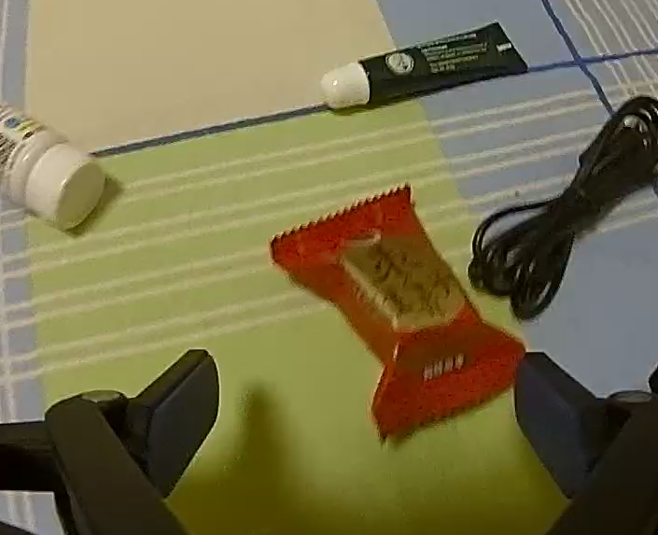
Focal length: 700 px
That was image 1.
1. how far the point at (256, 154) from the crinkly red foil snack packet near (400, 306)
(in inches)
My estimate is 3.4 inches.
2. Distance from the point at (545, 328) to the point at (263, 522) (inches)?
Roughly 4.2 inches.
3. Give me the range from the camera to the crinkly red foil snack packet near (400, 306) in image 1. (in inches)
The depth is 7.3 inches.
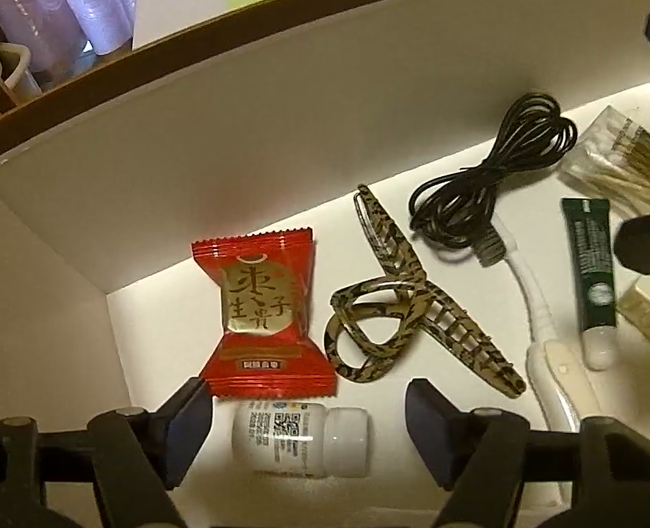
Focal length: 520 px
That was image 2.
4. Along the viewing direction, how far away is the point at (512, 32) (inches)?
Roughly 7.3 inches.
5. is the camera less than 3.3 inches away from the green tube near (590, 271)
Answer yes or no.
no
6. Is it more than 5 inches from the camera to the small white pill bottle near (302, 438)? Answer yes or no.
yes
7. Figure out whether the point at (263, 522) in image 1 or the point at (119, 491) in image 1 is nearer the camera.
The point at (119, 491) in image 1, I think.
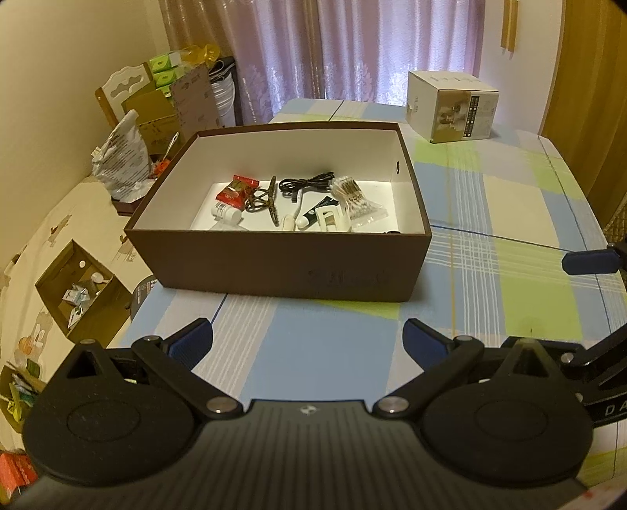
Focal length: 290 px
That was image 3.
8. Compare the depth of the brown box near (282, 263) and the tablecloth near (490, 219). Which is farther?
The tablecloth lies farther out.
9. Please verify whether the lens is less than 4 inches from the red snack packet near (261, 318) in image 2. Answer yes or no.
no
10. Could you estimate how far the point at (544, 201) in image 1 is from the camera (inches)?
Somewhere near 9.4 inches.
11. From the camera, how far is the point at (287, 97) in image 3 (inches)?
Estimated at 61.4 inches.
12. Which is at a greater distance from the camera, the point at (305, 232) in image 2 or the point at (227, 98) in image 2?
Probably the point at (305, 232) in image 2.
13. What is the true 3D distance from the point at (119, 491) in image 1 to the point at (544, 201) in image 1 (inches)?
Around 7.7 inches.
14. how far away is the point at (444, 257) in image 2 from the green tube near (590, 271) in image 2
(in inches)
My estimate is 2.6 inches.
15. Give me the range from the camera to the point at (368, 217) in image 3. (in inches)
Looks like 17.5 inches.
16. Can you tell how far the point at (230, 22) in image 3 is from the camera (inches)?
Roughly 50.1 inches from the viewpoint.
